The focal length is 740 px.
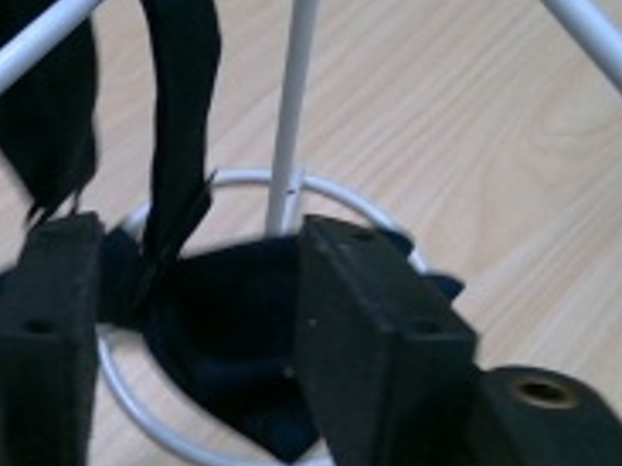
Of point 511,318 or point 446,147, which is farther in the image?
point 446,147

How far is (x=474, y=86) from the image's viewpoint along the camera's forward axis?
0.387m

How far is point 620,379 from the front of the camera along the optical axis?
307 millimetres

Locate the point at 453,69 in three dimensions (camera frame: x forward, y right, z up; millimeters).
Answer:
(392, 67, 80)

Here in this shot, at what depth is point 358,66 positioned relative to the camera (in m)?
0.385

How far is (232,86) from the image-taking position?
36.7cm

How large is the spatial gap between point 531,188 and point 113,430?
0.696ft

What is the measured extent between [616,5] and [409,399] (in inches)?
16.01

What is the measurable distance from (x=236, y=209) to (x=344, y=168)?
0.055 meters

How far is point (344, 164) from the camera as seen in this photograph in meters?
0.347

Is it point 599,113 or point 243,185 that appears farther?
point 599,113

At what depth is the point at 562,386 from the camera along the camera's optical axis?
8.0cm

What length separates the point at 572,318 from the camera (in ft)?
1.049

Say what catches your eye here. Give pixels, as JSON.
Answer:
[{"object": "dark fabric strap", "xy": [178, 59]}]

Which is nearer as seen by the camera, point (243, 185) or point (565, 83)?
point (243, 185)

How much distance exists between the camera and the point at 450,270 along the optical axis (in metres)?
0.323

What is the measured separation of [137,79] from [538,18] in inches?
8.33

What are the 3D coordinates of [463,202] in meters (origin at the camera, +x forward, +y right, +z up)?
(0.344, 0.064, 0.013)
